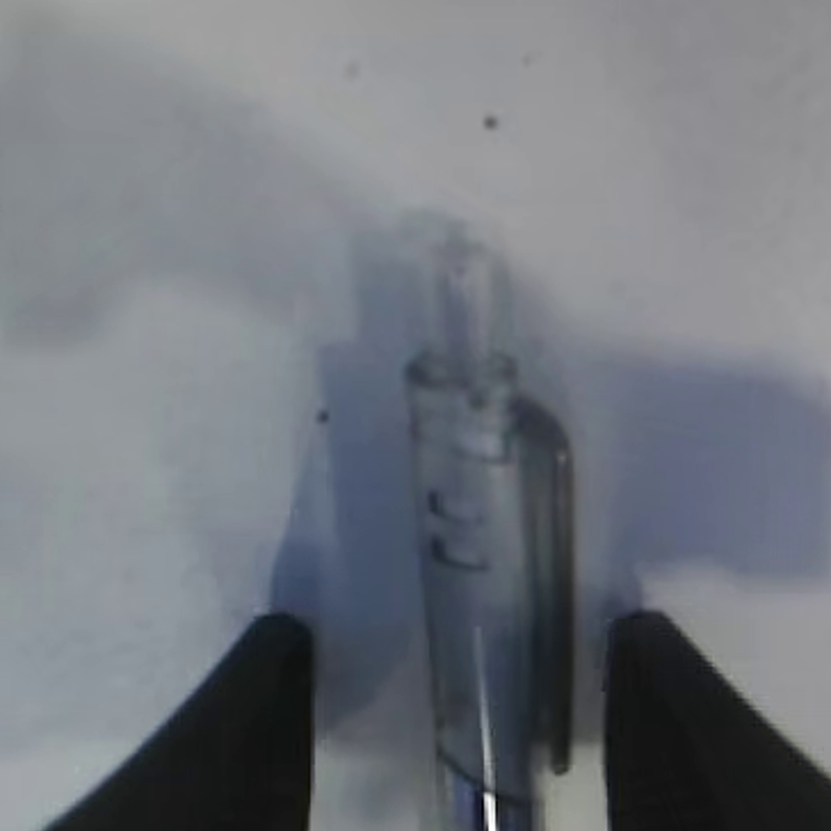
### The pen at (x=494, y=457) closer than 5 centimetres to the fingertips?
yes

